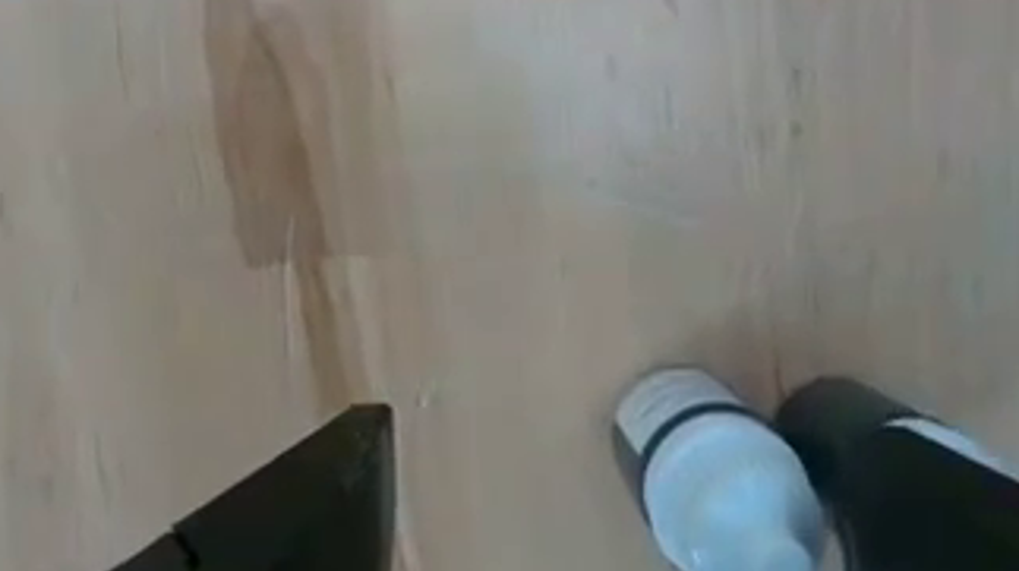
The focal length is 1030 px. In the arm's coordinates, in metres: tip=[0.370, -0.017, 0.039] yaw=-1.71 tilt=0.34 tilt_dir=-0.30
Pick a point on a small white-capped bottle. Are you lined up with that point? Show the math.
Small white-capped bottle: pixel (711, 471)
Going straight down, the gripper lands at: (619, 442)
Offset right in the picture ≈ 0.007 m
Offset up in the picture ≈ -0.001 m
Picture right, in the arm's axes = (cos(yaw), sin(yaw)) = (cos(-1.71), sin(-1.71)) = (-0.139, -0.990)
Picture up, in the arm's axes = (-sin(yaw), cos(yaw)) = (0.990, -0.139)
Move = offset right × picture right + offset up × picture up = 0.007 × (-0.139, -0.990) + (-0.001) × (0.990, -0.139) = (-0.002, -0.007) m
Target = tip + move = (0.370, -0.017) + (-0.002, -0.007) = (0.368, -0.024) m
Length of the move = √((-0.002)² + (-0.007)²) = 0.007 m
Lined up (within 0.02 m)? 0.007 < 0.02, so yes
